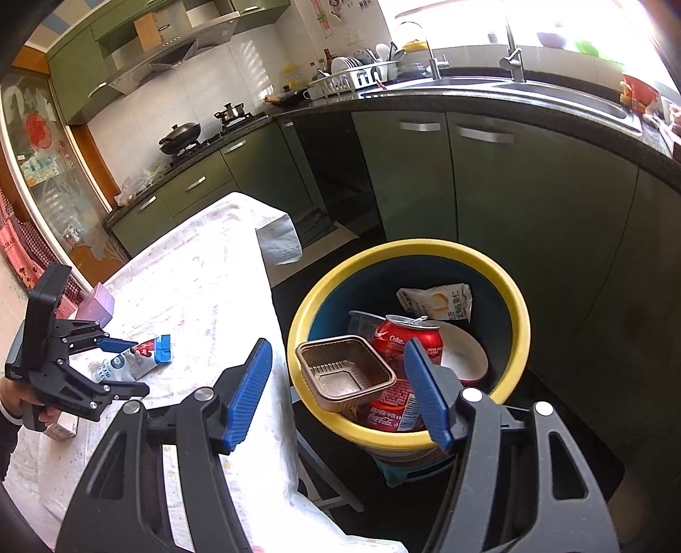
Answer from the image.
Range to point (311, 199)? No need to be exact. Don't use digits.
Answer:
Sixty-nine inches.
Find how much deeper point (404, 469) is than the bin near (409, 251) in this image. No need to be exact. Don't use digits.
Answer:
Four inches.
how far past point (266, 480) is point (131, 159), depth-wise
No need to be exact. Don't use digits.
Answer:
Forty-nine inches.
